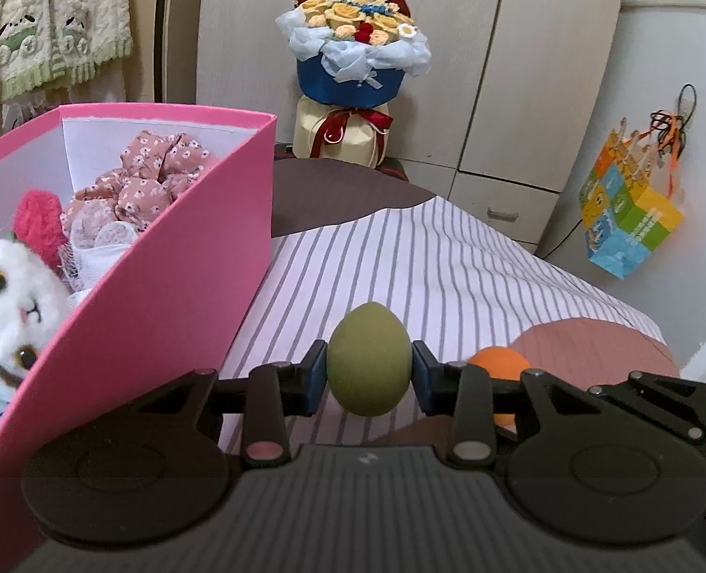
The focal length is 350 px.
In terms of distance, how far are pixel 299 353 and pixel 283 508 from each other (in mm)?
152

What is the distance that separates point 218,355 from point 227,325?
0.017 meters

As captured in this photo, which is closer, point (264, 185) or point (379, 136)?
point (264, 185)

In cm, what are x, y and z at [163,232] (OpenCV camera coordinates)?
(-5.9, -1.6, 9.9)

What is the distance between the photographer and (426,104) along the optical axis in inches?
29.84

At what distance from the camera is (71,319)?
0.062m

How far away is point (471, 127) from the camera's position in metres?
0.789

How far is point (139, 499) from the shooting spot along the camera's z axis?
0.045m

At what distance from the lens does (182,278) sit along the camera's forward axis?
0.388ft

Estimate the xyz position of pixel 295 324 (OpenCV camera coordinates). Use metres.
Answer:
(-0.035, 0.024, 0.215)

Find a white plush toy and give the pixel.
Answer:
(12, 305)

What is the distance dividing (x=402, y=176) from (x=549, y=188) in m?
0.481

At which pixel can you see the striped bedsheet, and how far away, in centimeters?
(410, 267), 26.6 centimeters

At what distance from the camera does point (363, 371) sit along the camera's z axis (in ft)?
0.425

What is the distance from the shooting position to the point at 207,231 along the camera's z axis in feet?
0.436

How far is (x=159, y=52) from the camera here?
48.8 cm

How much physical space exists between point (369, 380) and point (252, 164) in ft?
0.382

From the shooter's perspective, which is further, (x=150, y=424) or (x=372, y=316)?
(x=372, y=316)

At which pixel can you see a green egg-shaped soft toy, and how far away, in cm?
[368, 360], 12.9 cm

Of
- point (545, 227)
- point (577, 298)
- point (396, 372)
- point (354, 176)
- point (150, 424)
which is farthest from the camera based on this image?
point (545, 227)
